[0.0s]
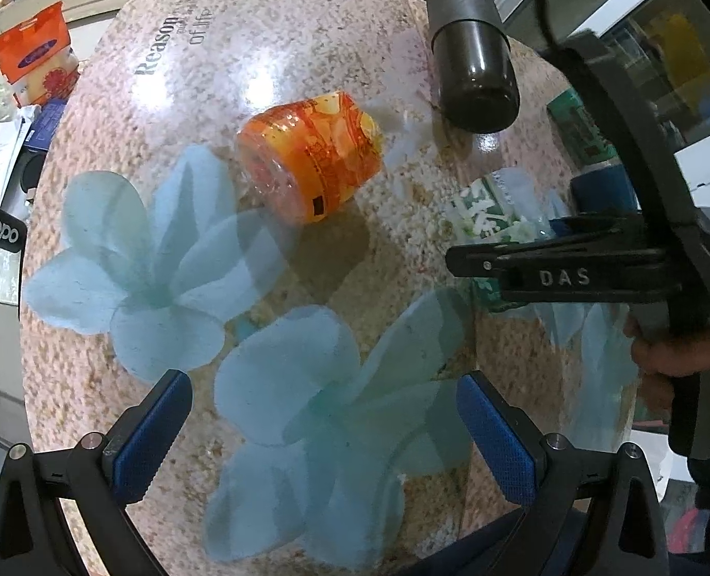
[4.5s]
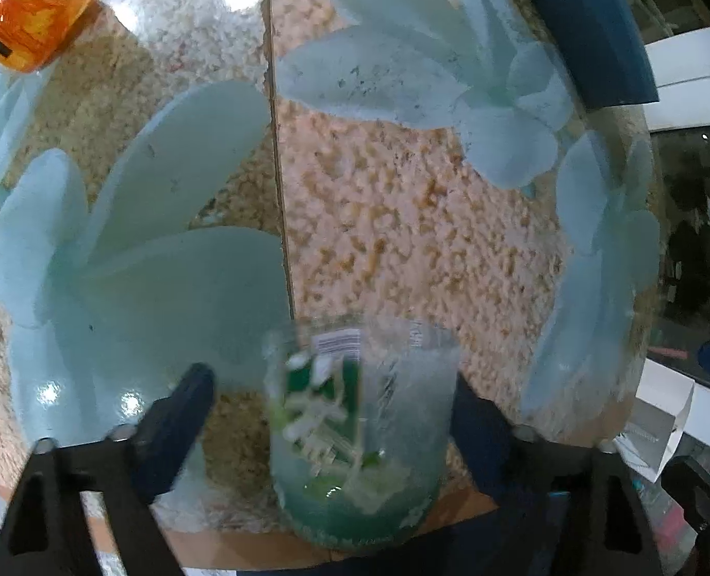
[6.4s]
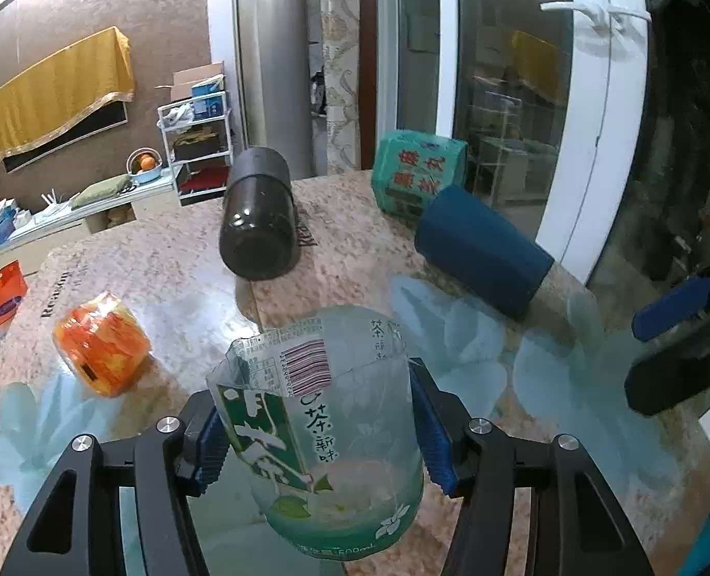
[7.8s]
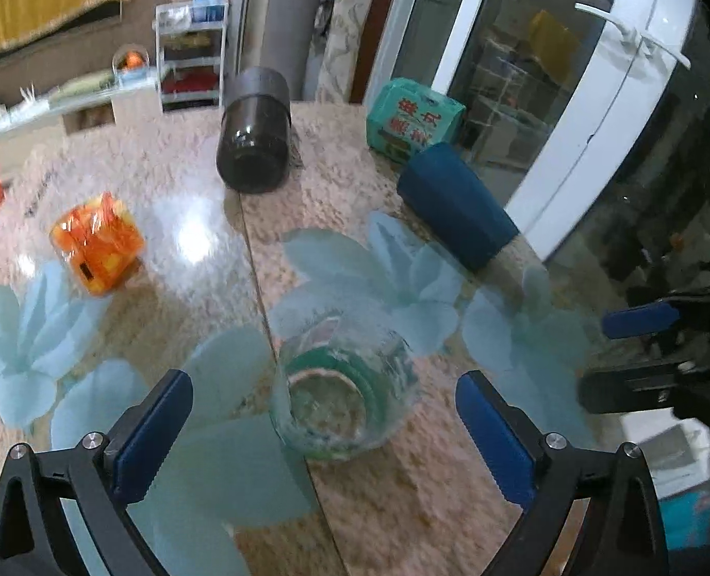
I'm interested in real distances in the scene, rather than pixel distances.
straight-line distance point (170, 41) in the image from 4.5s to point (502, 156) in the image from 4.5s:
17 centimeters
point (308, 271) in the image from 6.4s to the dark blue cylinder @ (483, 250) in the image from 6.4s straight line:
16 centimeters
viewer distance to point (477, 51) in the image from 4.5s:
12 centimeters
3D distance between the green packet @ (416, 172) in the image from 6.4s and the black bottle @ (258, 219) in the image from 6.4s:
17 centimeters
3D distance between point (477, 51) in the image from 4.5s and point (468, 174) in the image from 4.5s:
7 centimeters
